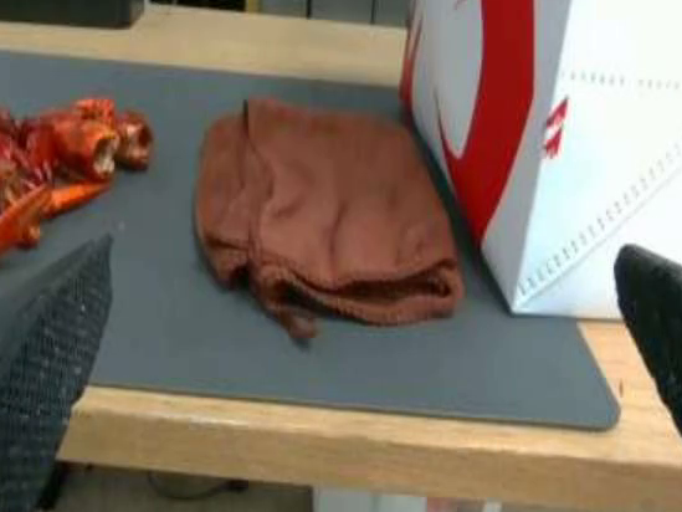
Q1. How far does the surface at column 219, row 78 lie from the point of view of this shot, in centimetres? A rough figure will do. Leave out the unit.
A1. 60

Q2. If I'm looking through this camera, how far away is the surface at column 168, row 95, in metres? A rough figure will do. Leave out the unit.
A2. 0.54

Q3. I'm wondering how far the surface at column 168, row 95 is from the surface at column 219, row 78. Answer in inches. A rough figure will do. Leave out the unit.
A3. 3

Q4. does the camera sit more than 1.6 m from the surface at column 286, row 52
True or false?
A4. false

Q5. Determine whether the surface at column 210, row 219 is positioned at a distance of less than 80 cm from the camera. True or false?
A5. true

